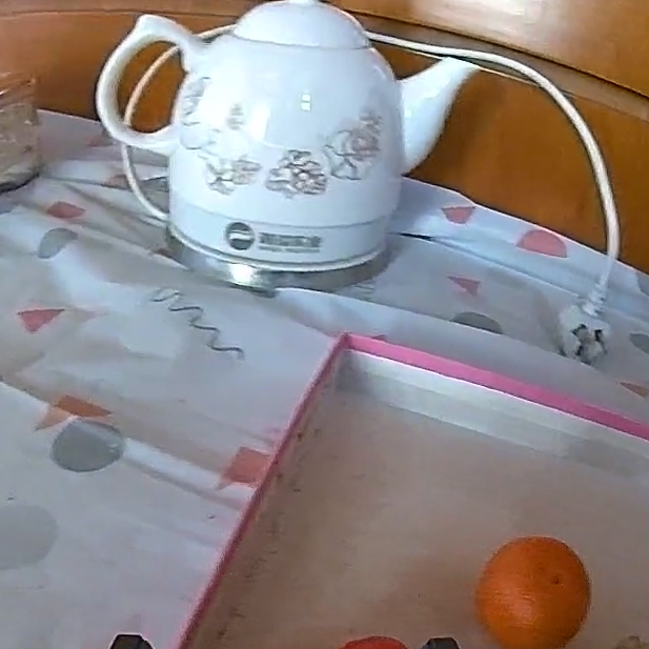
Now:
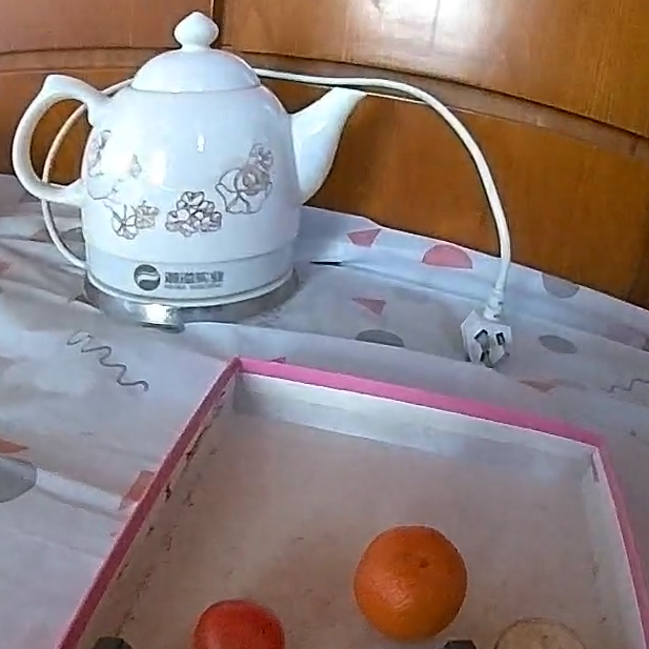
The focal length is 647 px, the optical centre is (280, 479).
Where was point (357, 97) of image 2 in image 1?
[468, 69]
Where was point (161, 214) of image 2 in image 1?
[262, 171]
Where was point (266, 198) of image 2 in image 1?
[373, 165]
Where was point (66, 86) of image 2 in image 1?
[160, 28]
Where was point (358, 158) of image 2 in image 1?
[459, 132]
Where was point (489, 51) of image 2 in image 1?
[599, 37]
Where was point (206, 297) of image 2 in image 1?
[301, 262]
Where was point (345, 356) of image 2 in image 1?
[449, 339]
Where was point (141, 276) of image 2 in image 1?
[233, 234]
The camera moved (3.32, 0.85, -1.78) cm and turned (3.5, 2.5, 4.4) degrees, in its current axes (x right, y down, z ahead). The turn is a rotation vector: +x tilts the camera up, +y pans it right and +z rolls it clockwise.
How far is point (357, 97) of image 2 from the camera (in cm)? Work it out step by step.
Match in image 1: (468, 69)
Lens distortion: too large to triangulate
Estimated depth ≈ 35.9 cm
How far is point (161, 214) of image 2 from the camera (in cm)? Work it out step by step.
Match in image 1: (262, 171)
Lens distortion: too large to triangulate
Estimated depth ≈ 34.9 cm
